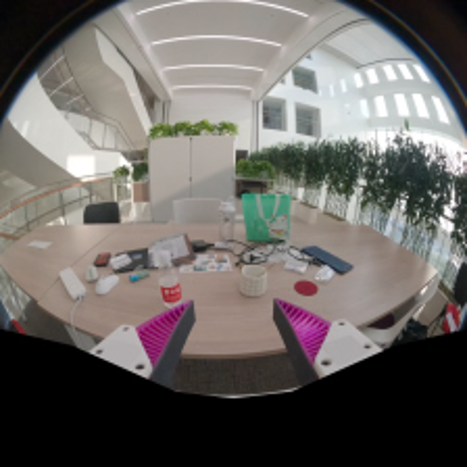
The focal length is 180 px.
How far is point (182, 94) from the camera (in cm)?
576.7
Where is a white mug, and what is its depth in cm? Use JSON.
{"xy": [253, 280], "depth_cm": 52.9}
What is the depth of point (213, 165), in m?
2.990
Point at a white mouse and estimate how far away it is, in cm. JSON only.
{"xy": [105, 284], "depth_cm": 48.4}
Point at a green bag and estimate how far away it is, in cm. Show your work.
Location: (265, 215)
Opposite edges: (266, 194), (266, 240)
Apparent size = 240 - 194 = 46 px
Actual size ≈ 23.9 cm
Depth = focal length * actual size / apparent size = 180 * 23.9 / 46 = 93.5 cm
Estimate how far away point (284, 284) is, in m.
0.610
